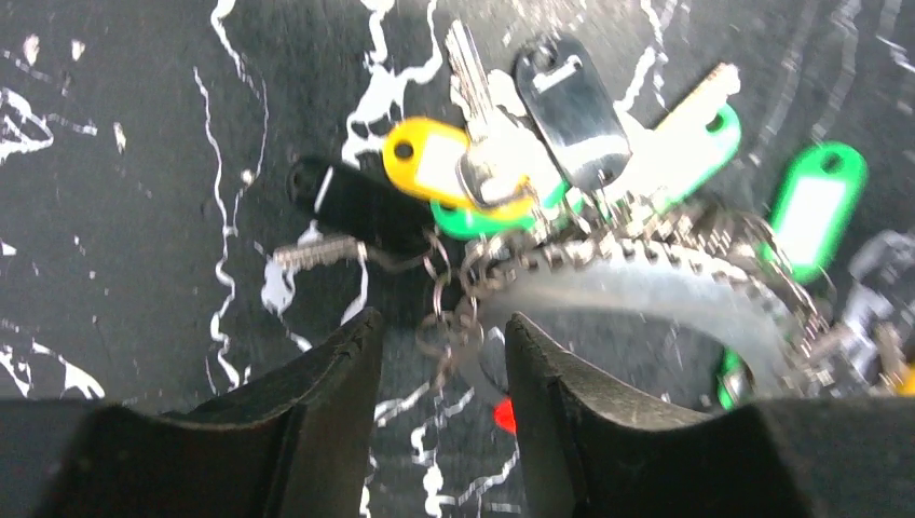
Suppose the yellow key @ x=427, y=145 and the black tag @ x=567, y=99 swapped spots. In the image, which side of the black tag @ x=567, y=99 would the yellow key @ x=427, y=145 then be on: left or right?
right
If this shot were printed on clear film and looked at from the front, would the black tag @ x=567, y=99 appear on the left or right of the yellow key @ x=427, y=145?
right
